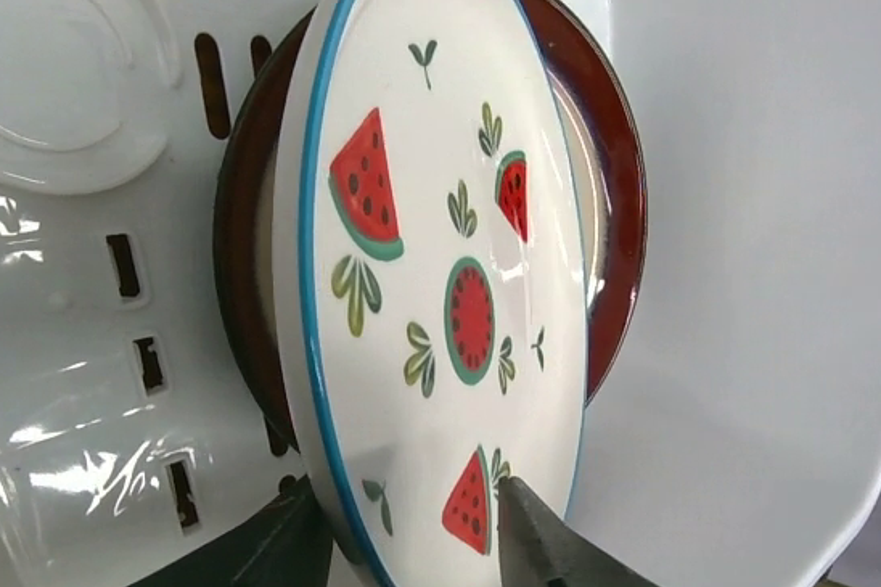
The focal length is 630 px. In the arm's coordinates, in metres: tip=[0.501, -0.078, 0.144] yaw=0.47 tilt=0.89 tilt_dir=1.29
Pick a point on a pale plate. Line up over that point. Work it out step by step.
Pale plate: at (434, 356)
Going straight down, the gripper lands at: (396, 475)
Error right in the picture ≈ 0.021 m
Error up in the picture ≈ 0.025 m
Picture right, in the arm's axes = (cos(yaw), sin(yaw)) = (cos(0.47), sin(0.47)) = (0.892, 0.453)
Picture up, in the arm's axes = (-sin(yaw), cos(yaw)) = (-0.453, 0.892)
Move = error right × picture right + error up × picture up = 0.021 × (0.892, 0.453) + 0.025 × (-0.453, 0.892) = (0.007, 0.032) m
Goal = tip + move = (0.501, -0.078) + (0.007, 0.032) = (0.508, -0.046) m
Length of the move = √(0.007² + 0.032²) = 0.033 m
Lined up to begin with (within 0.02 m)? 0.033 ≥ 0.02, so no
